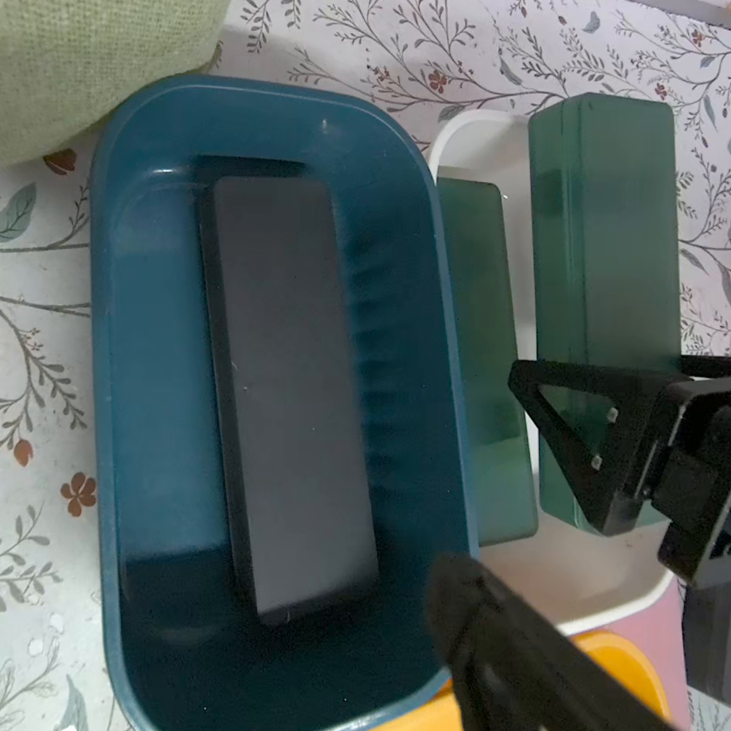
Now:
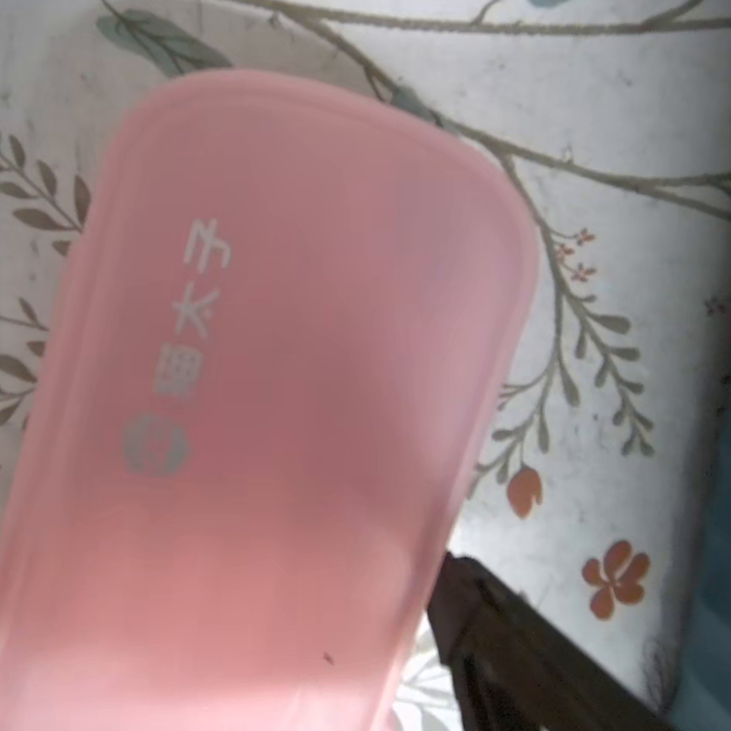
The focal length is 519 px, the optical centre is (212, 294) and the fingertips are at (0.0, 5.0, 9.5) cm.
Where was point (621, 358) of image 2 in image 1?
[62, 383]
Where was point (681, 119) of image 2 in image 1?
[70, 282]
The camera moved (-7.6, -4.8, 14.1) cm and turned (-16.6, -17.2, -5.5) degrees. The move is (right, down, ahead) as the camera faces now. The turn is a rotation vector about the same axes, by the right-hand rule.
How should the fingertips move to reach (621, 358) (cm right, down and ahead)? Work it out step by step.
Same point in image 1: (62, 383)
Lens distortion: small
Without the rotation = (62, 383) rotated by (16.6, 17.2, 5.5) degrees = (223, 223)
Disparity in x = 223 − 621 = -398 px
Pixels from centre = 223 − 212 = 11 px
Depth = (focal length × move right − pixels from centre × move ahead) / disparity = (519 × (-7.6) − 11 × 14.1) / (-398) = (-3944.4 − 155.1) / (-398) = -4099.5 / (-398) = 10.3 cm
Right of the camera = (x − centre x) × depth / focal length = (621 − 212) × 10.3 / 519 = 8.1 cm
Down from the camera = (y − centre y) × depth / focal length = (358 − 294) × 10.3 / 519 = 1.3 cm
From the fingertips = (right, down, depth) − fingertips = (8.1, 1.3, 10.3) − (0.0, 5.0, 9.5) = (8.1, -3.7, 0.8) cm
Between the fingers? no
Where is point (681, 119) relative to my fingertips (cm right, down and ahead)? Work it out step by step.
Same point in image 1: (70, 282)
Lens distortion: small
Without the rotation = (70, 282) rotated by (16.6, 17.2, 5.5) degrees = (236, 122)
Disparity in x = 236 − 681 = -445 px
Pixels from centre = 236 − 212 = 24 px
Depth = (focal length × move right − pixels from centre × move ahead) / disparity = (519 × (-7.6) − 24 × 14.1) / (-445) = (-3944.4 − 338.4) / (-445) = -4282.8 / (-445) = 9.6 cm
Right of the camera ≈ 8.8 cm
Down from the camera ≈ -3.0 cm
From the fingertips = (right, down, depth) − fingertips = (8.8, -3.0, 9.6) − (0.0, 5.0, 9.5) = (8.8, -8.0, 0.1) cm
Between the fingers? no
